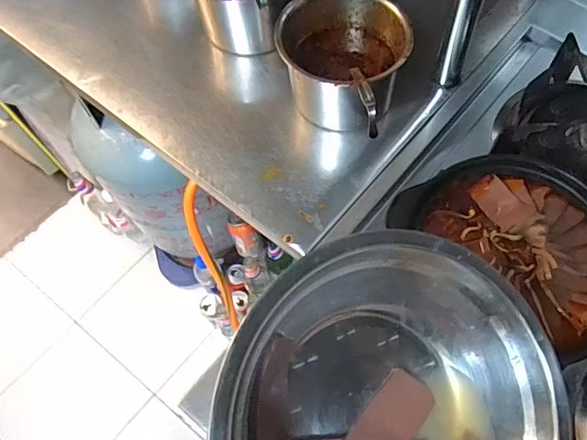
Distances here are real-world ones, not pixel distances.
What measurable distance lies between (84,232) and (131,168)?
524 mm

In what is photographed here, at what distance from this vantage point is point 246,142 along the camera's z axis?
648mm

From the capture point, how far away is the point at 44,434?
1245 millimetres

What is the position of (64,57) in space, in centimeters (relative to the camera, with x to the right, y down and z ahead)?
(-29.9, -21.5, 72.2)

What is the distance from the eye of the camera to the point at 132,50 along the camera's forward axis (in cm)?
72.9

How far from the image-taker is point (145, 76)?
699 mm

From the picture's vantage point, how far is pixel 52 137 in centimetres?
126.0

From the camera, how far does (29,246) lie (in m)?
1.464

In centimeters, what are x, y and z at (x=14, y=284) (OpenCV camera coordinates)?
(-73.8, 17.7, 144.8)

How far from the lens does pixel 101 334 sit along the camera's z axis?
1.334 metres

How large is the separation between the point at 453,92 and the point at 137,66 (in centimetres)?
42.3

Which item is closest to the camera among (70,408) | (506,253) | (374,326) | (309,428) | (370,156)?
(309,428)

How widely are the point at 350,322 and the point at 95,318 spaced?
121.0 centimetres

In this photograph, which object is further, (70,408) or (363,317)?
(70,408)

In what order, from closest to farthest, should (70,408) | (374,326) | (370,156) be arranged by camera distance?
1. (374,326)
2. (370,156)
3. (70,408)

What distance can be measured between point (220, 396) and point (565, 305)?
0.326 m

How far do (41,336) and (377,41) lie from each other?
47.11 inches

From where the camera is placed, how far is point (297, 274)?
0.812ft

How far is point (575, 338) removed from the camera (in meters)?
0.392

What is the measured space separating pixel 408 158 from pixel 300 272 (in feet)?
1.353

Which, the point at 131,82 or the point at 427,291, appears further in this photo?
the point at 131,82

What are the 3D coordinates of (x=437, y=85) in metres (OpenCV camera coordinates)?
(0.203, -0.186, 0.687)

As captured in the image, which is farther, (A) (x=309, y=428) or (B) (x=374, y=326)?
(B) (x=374, y=326)
